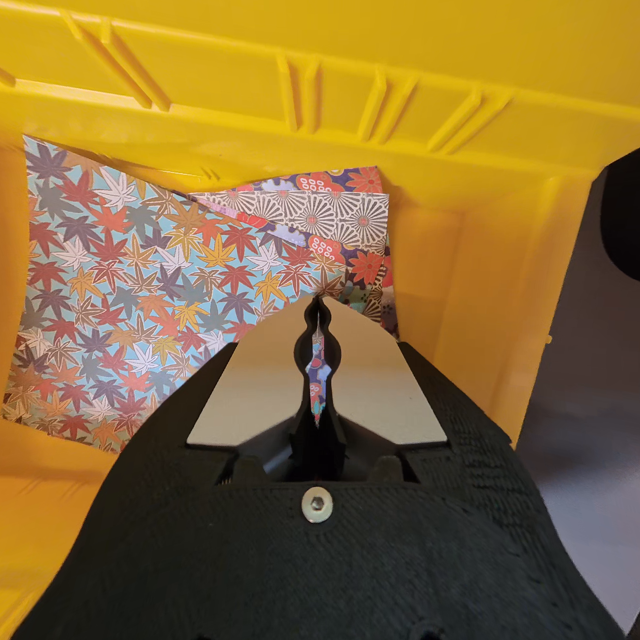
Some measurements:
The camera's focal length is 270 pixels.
**Distance from the maple-leaf sheet at pixel (138, 294) to the floral origami sheet at pixel (316, 381) in centimeters? Roughly is fine. Tell me briefly.**
Looks like 11 cm.

**From this vantage point, how far off is the maple-leaf sheet at pixel (138, 294) in centimeters? Roughly is fine. Tell me briefly.**
14 cm.

**Can you tell if the yellow bin at pixel (485, 277) is more than 6 cm away from the camera? Write 1 for yes and 0 for no.**
1

**How far from the yellow bin at pixel (485, 277) is pixel (521, 116) in centimeters? Roughly is fine. Tell me briefly.**
7 cm

**Which is closer to where the photo was taken from, pixel (351, 133) or the floral origami sheet at pixel (316, 381)? Tell me briefly.**
Pixel (351, 133) sits closer.

**Distance of pixel (568, 246) from the lens in centimeters? Roughly is fine. Tell me briefly.**
Somewhere near 10 cm.

**How far does pixel (172, 236) lie from the point of view of this shot in centimeters? Roughly is fine. Tell me briefly.**
Depth: 13 cm.

